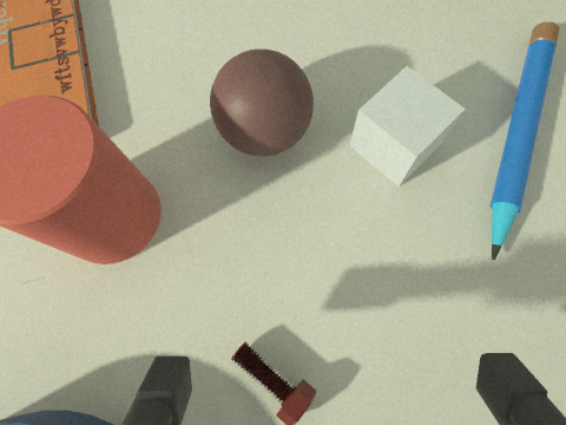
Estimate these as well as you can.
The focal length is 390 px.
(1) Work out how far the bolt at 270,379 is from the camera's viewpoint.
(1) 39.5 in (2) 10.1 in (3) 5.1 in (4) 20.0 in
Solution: (3) 5.1 in
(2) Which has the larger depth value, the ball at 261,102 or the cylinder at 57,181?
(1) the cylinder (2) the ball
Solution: (2) the ball
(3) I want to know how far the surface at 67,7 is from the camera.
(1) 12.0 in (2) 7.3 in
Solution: (2) 7.3 in
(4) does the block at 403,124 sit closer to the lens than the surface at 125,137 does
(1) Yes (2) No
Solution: (1) Yes
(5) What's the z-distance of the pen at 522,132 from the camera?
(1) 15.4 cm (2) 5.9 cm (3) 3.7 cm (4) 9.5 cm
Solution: (1) 15.4 cm
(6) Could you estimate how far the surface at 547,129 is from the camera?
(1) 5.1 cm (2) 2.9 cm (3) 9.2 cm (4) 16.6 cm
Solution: (4) 16.6 cm
